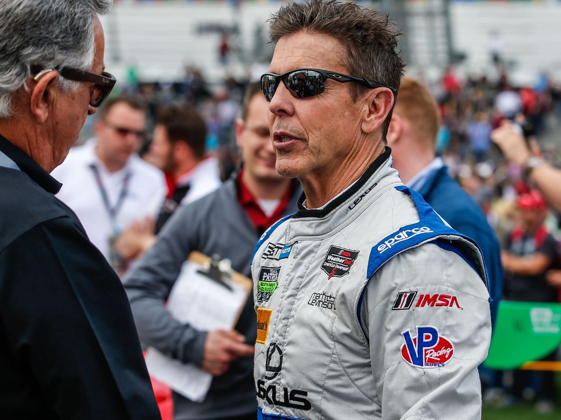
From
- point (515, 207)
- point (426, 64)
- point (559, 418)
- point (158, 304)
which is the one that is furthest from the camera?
point (426, 64)

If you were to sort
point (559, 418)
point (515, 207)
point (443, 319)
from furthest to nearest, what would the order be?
point (515, 207), point (559, 418), point (443, 319)

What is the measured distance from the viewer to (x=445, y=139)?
63.8ft

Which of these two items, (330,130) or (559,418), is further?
(559,418)

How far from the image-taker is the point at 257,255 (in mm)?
2123

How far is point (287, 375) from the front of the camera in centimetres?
181

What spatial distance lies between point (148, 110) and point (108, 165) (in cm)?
2018

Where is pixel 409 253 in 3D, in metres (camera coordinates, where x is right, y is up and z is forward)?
(0.26, -0.09, 1.69)

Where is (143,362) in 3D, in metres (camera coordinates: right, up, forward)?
(-0.28, -0.31, 1.75)

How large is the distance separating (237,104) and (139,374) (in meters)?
24.7

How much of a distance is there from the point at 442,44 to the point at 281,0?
7881 millimetres

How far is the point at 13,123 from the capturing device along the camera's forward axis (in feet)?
5.69

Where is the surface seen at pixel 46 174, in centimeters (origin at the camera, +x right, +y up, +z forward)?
(-47, 7, 175)

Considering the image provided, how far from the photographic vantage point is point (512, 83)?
2564 centimetres

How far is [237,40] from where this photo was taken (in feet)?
95.9

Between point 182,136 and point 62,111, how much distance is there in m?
3.59

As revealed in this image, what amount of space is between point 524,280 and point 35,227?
7040 mm

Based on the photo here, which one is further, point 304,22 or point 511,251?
point 511,251

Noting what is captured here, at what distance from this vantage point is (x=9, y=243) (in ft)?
5.13

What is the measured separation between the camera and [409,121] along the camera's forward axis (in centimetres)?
311

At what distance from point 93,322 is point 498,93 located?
78.5ft

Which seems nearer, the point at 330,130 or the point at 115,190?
the point at 330,130

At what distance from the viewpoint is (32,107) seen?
1727mm
